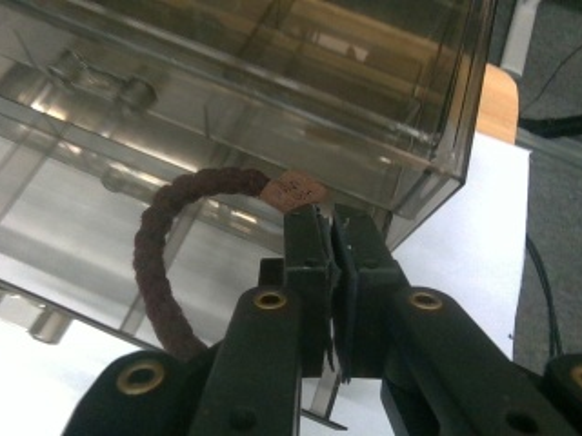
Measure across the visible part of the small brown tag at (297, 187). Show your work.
Physical size ≈ 1.9 cm
Endpoints: (263, 199), (319, 181)
Size in pixels = √((319 − 263)² + (199 − 181)²) = 59 px
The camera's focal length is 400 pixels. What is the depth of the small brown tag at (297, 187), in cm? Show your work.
Distance = focal length × physical size ÷ size in pixels = 400 × 1.9 ÷ 59 = 12.9 cm
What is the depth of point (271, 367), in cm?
5.7
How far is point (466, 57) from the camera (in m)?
0.141
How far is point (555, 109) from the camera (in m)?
1.228
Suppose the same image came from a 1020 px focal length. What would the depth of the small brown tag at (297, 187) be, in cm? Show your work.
Distance = focal length × physical size ÷ size in pixels = 1020 × 1.9 ÷ 59 = 32.8 cm
